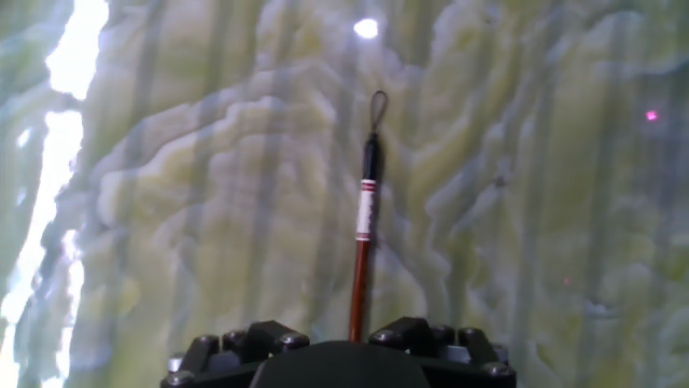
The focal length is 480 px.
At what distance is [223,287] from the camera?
0.937 feet

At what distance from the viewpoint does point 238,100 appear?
0.950 ft

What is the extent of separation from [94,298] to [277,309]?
0.11 m

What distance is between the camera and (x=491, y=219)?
291mm

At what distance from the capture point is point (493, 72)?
0.29m

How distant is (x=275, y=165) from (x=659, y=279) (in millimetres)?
240

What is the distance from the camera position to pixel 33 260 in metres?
0.28

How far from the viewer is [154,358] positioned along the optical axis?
0.28m

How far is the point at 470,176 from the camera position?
292 millimetres

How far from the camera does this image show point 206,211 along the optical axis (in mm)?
287

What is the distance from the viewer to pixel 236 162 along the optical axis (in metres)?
0.29

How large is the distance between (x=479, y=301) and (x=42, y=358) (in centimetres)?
25.6

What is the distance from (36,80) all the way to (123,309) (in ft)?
0.47

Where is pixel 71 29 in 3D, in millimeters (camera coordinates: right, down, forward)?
(-163, -95, 289)

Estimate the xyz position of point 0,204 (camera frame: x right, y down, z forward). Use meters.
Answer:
(-0.202, 0.008, 0.284)

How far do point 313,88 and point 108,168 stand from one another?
0.13m

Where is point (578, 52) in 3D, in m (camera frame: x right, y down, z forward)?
(0.140, -0.083, 0.296)
